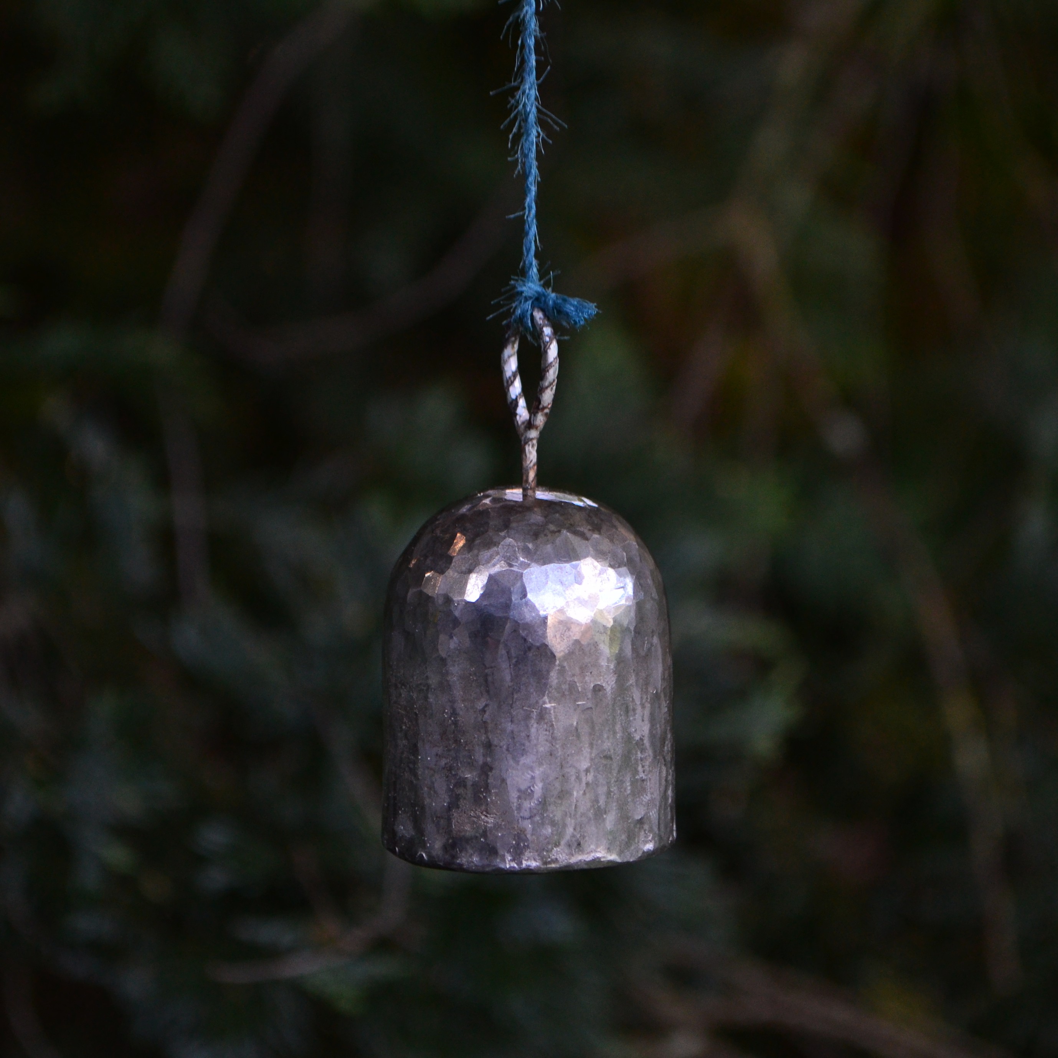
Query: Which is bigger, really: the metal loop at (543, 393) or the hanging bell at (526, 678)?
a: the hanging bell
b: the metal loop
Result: a
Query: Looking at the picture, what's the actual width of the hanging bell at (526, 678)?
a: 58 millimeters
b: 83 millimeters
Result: a
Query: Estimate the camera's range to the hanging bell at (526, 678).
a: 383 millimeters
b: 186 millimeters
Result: a
